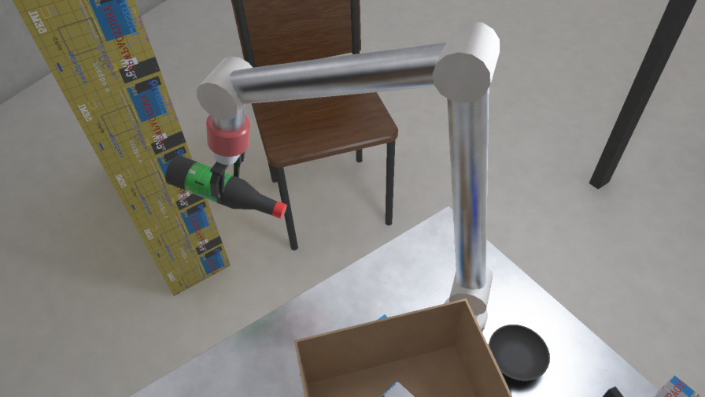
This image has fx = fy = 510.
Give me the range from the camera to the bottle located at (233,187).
37.3 in
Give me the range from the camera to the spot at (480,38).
23.2 in
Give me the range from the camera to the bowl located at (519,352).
38.4 in
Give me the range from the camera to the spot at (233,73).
29.8 in
